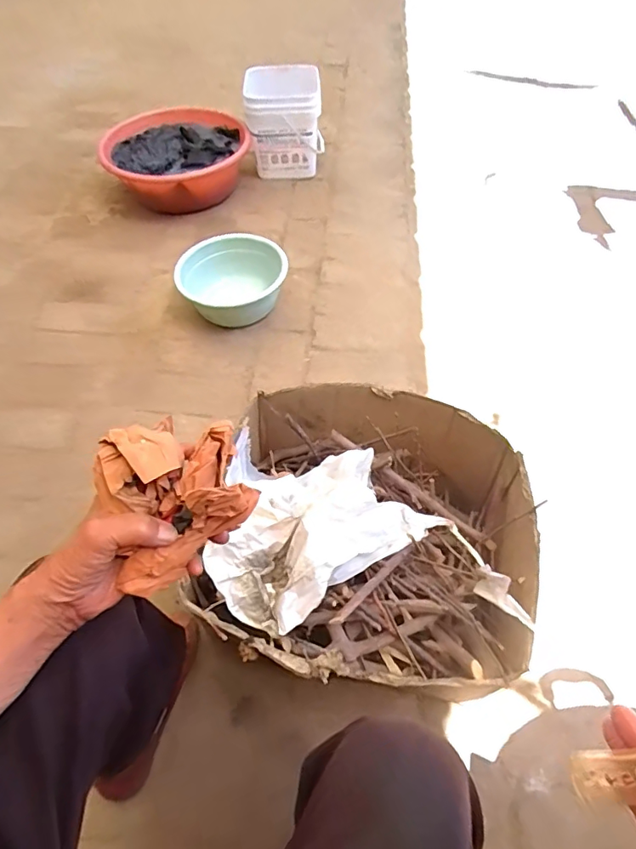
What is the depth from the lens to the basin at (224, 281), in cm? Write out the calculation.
Edge pixels: (173, 273), (287, 273)
Physical size across the line of sight ~ 29.5 cm
Apparent size = 287 - 173 = 114 px
Focal length ~ 490 px
Distance from the camera = focal length * physical size / apparent size = 490 * 29.5 / 114 = 126.8 cm
